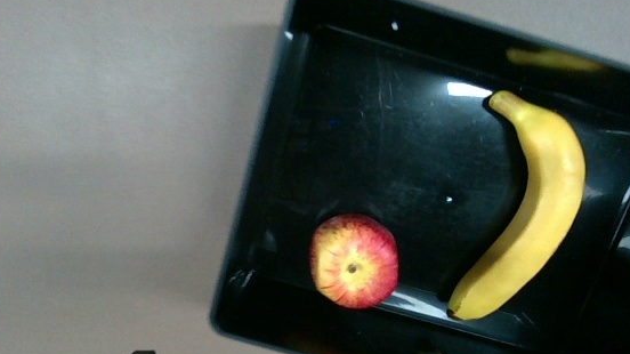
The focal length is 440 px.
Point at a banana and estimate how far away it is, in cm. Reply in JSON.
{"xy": [538, 227], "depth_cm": 34.0}
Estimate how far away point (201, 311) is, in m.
0.414
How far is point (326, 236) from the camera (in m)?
0.336
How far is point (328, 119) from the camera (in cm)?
37.1
